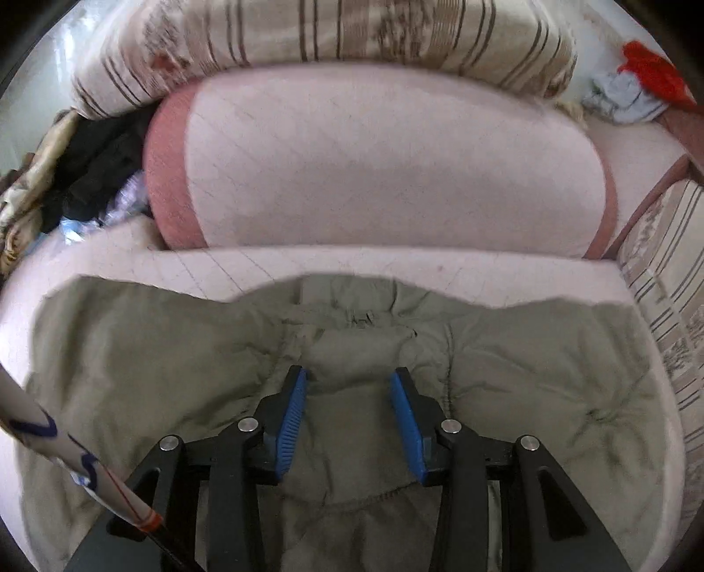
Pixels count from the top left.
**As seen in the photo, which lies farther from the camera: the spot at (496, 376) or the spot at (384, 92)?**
The spot at (384, 92).

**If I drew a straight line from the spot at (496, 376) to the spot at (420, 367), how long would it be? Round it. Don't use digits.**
Four centimetres.

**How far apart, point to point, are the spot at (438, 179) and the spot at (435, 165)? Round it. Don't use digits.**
Two centimetres.

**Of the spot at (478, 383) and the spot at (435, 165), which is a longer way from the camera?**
The spot at (435, 165).

